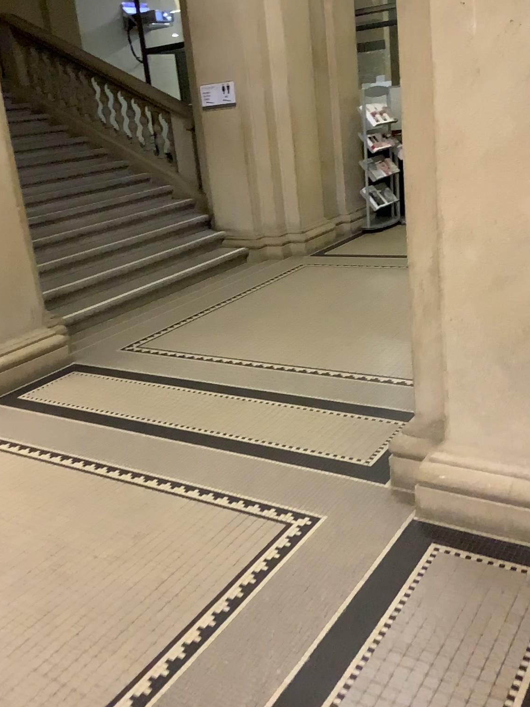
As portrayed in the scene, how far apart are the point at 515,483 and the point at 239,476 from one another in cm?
123

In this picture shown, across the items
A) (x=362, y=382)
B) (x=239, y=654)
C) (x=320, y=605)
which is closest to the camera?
(x=239, y=654)

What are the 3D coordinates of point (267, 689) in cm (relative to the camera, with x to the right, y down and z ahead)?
(1, 95, 215)

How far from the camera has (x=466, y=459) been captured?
283cm

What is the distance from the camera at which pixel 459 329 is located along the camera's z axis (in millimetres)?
2680

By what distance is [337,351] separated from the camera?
4.70m

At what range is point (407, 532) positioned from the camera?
2.84 meters

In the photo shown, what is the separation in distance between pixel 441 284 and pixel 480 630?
3.78 feet

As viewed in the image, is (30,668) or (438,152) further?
(438,152)

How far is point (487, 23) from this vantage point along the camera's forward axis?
2273 mm

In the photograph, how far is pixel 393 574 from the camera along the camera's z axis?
2.59m

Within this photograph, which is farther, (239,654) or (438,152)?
(438,152)

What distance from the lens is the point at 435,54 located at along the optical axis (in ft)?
8.04

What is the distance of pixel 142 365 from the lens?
4983mm

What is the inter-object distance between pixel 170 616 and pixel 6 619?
578mm

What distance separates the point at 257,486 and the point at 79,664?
1163 mm

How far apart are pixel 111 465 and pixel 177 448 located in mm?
339

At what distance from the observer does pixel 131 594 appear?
2611 millimetres

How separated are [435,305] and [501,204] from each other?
0.49m

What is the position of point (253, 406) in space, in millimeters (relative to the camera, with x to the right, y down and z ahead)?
(-63, 296, 4144)

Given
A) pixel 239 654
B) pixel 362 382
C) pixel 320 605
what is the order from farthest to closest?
pixel 362 382 > pixel 320 605 > pixel 239 654

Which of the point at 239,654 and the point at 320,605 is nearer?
the point at 239,654

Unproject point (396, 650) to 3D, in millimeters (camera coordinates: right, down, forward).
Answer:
(390, 881, 2242)
